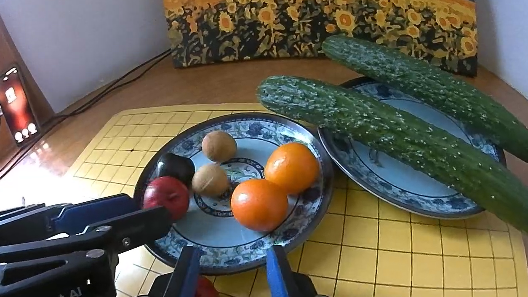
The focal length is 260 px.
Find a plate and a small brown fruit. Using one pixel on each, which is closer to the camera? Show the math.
Plate: at (232, 248), depth ≈ 15.6 cm
Small brown fruit: at (218, 145), depth ≈ 19.4 cm
Depths: 15.6 < 19.4
Answer: plate
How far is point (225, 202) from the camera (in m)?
0.181
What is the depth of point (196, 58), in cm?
37.3
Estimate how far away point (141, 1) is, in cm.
37.3
